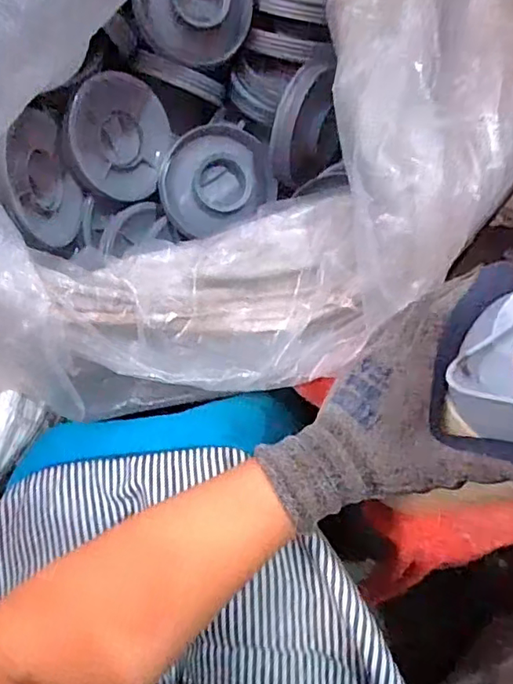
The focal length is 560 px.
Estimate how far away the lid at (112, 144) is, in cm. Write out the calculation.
Endpoints: (118, 71), (118, 201)
Real size ≈ 14.8 cm
Apparent size = 201 − 71 = 130 px
Distance from the camera = focal length × real size ÷ apparent size = 560 × 14.8 ÷ 130 = 63.8 cm
